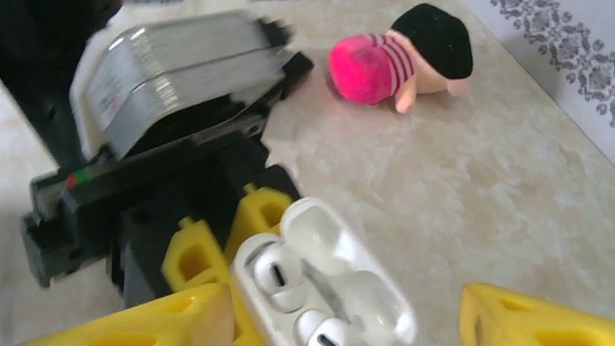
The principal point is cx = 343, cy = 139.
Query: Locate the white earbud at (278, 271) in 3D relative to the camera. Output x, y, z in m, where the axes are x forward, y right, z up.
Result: [0.142, -0.021, -0.043]
